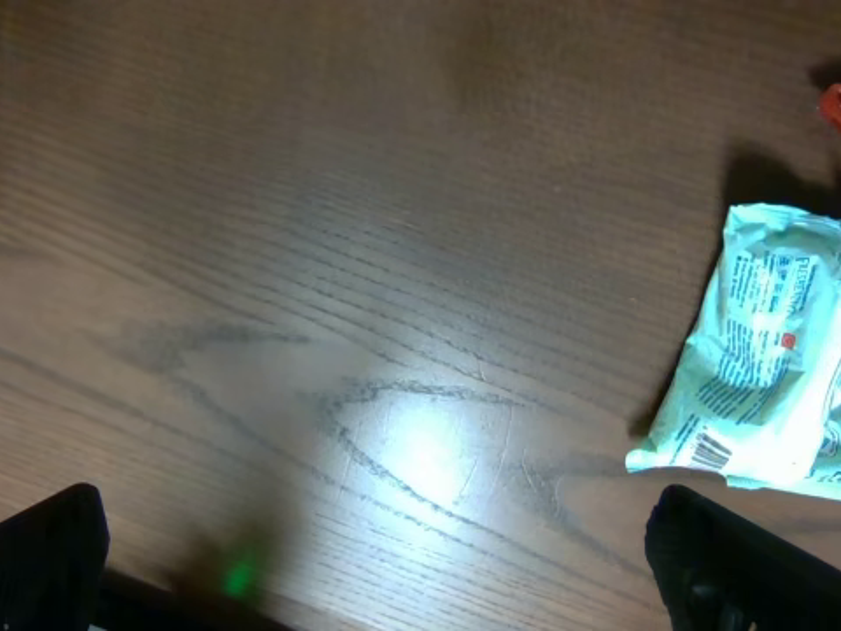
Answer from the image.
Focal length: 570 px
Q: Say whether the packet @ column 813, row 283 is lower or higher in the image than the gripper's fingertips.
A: Higher.
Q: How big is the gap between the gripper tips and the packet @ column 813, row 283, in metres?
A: Around 0.187 m.
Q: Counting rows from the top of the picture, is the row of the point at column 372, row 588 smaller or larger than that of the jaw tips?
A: Larger.
